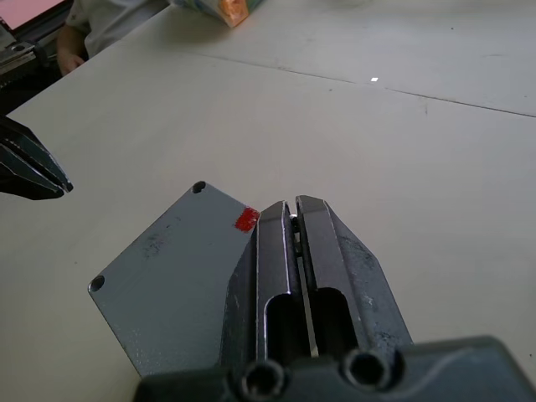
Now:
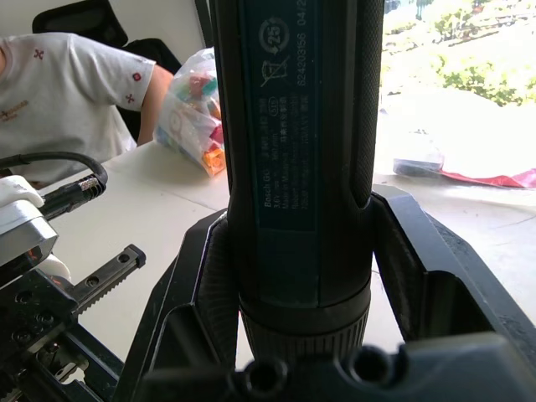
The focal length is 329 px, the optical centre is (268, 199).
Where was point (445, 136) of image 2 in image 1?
out of view
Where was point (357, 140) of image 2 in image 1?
moved
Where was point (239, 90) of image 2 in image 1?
moved
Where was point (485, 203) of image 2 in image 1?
out of view
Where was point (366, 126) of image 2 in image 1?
moved
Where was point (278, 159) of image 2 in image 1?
moved
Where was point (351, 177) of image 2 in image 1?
moved
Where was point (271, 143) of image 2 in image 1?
moved
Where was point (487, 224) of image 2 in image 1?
out of view
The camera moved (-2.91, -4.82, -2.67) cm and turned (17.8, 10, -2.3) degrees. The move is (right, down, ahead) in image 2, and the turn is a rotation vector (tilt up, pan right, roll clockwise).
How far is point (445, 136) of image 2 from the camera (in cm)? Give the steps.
Match in image 1: out of view, so can't triangulate
Depth ≈ 36.6 cm
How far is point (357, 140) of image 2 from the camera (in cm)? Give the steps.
Match in image 1: it moved, so can't triangulate
Depth ≈ 6.6 cm
